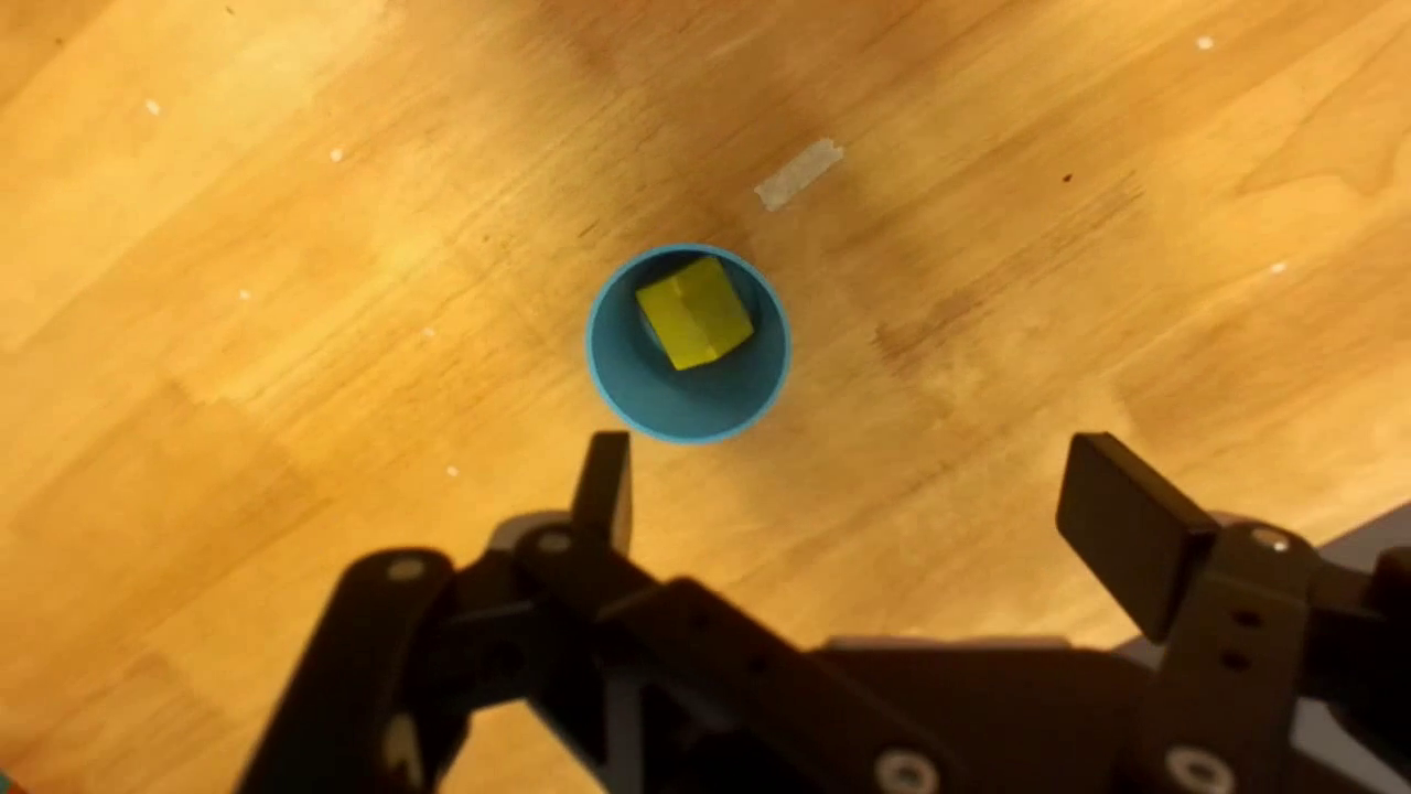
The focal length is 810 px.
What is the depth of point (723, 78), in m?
0.371
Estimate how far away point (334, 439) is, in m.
0.435
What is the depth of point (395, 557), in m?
0.106
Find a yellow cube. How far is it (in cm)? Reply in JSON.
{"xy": [697, 315], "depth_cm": 35.7}
